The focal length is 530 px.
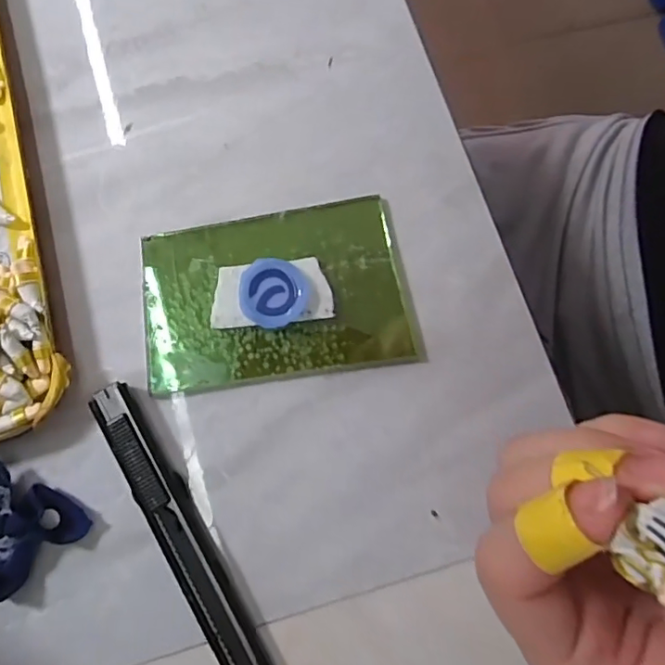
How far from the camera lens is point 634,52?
1151 millimetres

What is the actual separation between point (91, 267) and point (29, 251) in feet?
0.079

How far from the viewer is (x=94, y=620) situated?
0.622 feet

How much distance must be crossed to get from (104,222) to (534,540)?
0.596 feet

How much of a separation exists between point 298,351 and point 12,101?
0.533 feet

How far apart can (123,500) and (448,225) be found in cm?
16.8

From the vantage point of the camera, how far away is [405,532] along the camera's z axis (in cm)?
21.2

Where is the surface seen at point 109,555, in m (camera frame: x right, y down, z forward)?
(-0.082, 0.081, 0.193)

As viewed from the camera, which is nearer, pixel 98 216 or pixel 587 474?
pixel 587 474

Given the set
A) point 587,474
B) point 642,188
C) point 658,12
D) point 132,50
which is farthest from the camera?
point 658,12

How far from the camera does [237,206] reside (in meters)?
0.215

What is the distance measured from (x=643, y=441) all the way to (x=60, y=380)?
183mm

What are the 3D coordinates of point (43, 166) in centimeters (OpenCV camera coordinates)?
(-12.4, -7.1, 20.7)

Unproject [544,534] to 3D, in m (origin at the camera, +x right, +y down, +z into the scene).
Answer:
(0.047, 0.045, 0.135)

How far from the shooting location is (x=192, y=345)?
0.205 m

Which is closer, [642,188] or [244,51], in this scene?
[244,51]

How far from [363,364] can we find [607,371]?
0.661 ft

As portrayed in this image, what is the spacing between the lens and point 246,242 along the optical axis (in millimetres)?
213

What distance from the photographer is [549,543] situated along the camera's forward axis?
134 mm

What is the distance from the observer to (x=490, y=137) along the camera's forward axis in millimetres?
419

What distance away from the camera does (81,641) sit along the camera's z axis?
188 millimetres

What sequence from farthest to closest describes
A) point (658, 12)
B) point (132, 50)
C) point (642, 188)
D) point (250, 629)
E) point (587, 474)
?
point (658, 12) > point (642, 188) > point (132, 50) > point (250, 629) > point (587, 474)

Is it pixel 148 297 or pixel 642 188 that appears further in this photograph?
pixel 642 188
